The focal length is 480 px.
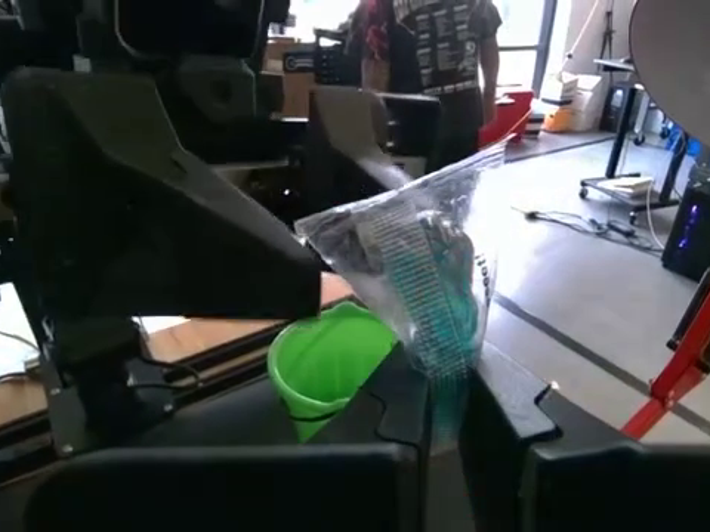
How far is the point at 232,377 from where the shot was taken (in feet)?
2.210

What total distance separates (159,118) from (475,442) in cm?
10.0

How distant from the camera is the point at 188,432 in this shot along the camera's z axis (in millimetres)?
594

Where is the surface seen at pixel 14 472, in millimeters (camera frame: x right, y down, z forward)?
(-364, 222, 550)

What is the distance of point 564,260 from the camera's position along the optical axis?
2.772m

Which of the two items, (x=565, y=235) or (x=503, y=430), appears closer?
(x=503, y=430)

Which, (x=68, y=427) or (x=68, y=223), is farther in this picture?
(x=68, y=427)

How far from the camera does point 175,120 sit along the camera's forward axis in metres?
0.150

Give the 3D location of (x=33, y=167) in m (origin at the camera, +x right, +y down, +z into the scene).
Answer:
(-0.069, -0.021, 0.110)

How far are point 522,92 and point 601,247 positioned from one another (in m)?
2.334

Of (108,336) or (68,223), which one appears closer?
(68,223)

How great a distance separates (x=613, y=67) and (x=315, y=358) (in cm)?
365.6

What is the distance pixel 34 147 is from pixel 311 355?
497 millimetres

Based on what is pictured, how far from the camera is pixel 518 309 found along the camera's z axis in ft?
7.681

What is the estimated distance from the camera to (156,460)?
0.118ft

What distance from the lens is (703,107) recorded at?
246mm

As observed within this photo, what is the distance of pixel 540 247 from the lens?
2.928 m

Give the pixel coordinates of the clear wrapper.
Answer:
(440, 362)
